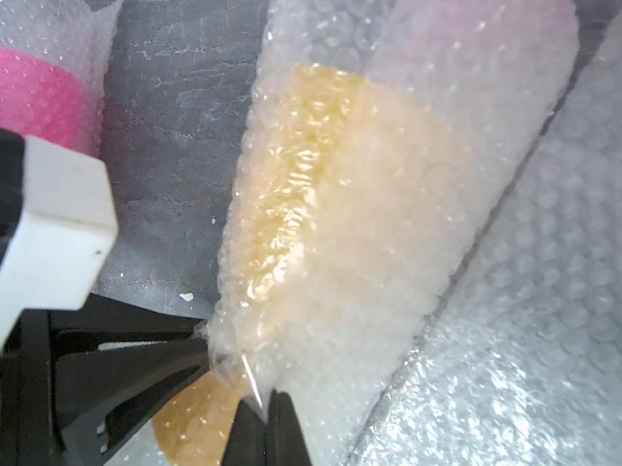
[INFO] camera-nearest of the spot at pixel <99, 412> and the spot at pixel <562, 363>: The spot at pixel <99, 412>.
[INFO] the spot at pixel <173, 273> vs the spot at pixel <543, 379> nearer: The spot at pixel <543, 379>.
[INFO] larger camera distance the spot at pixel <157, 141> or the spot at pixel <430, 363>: The spot at pixel <157, 141>.
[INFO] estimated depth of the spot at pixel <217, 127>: 232 mm.
